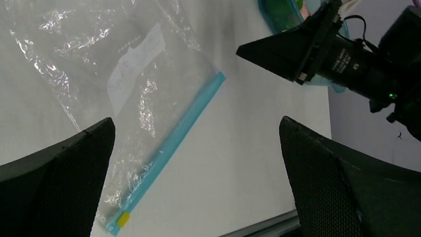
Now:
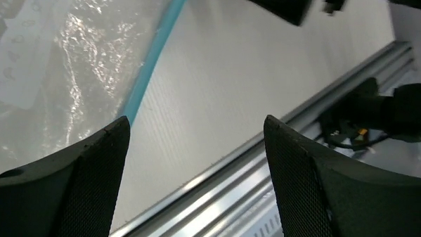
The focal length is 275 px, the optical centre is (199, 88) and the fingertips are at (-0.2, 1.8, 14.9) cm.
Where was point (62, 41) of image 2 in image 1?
[145, 77]
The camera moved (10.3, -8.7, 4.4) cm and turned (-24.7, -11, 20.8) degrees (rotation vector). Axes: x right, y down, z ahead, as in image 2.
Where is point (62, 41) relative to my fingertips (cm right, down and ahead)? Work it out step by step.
In image 1: (145, 77)
Lens distortion: small
With the camera's turn undone = (145, 77) rotated by (24.7, 11, -20.8) degrees = (172, -35)
Disparity in x = 172 - 62 = 110 px
Pixels from centre = 172 - 199 = -27 px
Depth = (focal length * move right - pixels from centre * move ahead) / disparity = (275 * 10.3 - (-27) * 4.4) / 110 = (2832.5 - (-118.8)) / 110 = 2951.3 / 110 = 26.8 cm
Right of the camera = (x - centre x) * depth / focal length = (62 - 199) * 26.8 / 275 = -13.4 cm
Down from the camera = (y - centre y) * depth / focal length = (41 - 88) * 26.8 / 275 = -4.6 cm
From the fingertips = (right, down, depth) - fingertips = (-13.4, -4.6, 26.8) - (-0.2, 1.8, 14.9) = (-13.2, -6.4, 11.9) cm
Between the fingers? no
